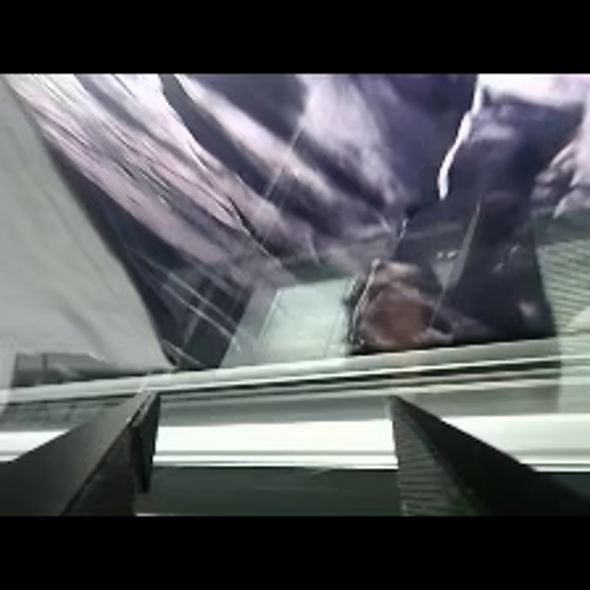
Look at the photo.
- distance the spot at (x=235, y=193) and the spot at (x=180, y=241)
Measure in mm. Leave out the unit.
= 41
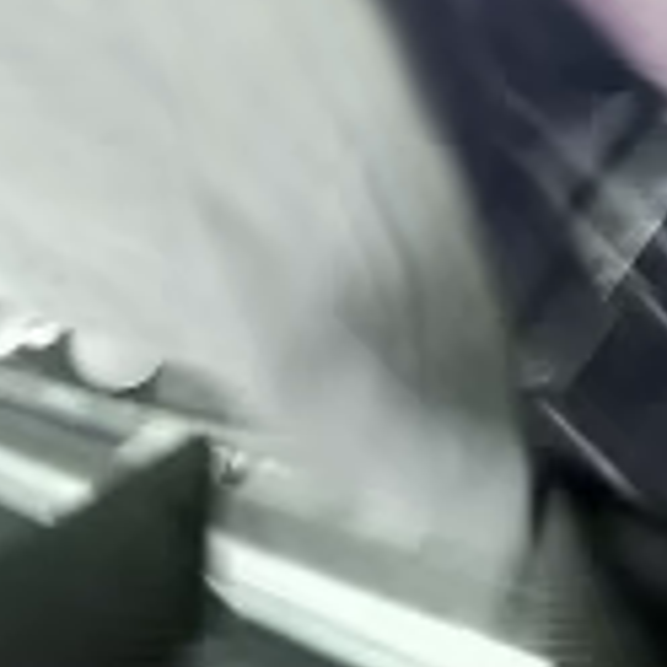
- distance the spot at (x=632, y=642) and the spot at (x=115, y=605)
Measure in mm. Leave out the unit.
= 50
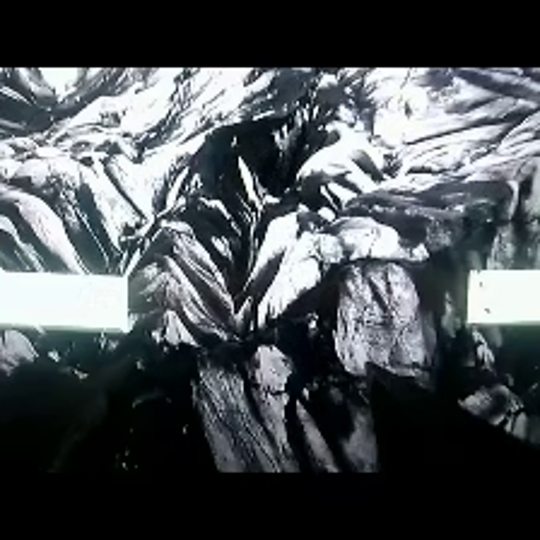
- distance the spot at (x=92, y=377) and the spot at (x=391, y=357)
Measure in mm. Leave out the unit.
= 211
